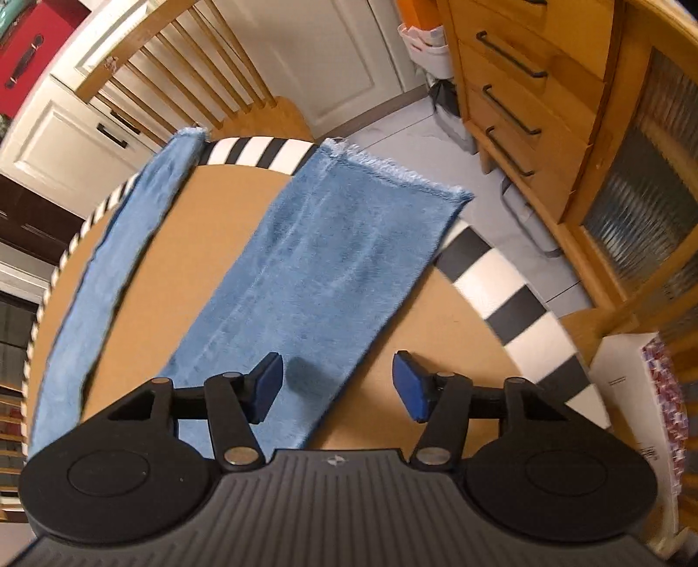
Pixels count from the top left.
Find the distance between the spot at <592, 161> and the camera. Use centimetres. Just the number.
41.1
Of the two, the spot at <193, 129> and the spot at <496, 283>, which is closest to the camera?
spot at <496, 283>
What depth does the camera see the spot at <84, 312> at in centimetres? Just the number.
29.0
If I'm looking through this camera, how far away is the spot at <499, 197> in centimetres? Just the number.
92.6
how far is the spot at <592, 161> from the spot at <193, 129> in real life
Use centimetres. Just the number.
60.3
